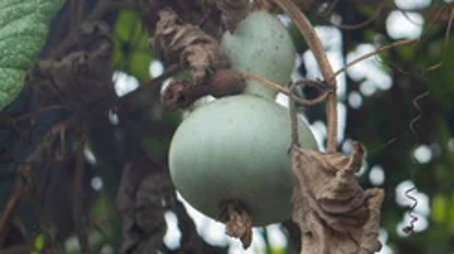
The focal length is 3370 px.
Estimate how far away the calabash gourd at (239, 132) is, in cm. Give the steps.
Edges: (258, 10), (253, 227)
True span ≈ 11.7 cm
Span in pixels = √((258 − 253)² + (227 − 10)²) = 217 px
Depth = focal length × true span / span in pixels = 3370 × 11.7 / 217 = 181.7 cm
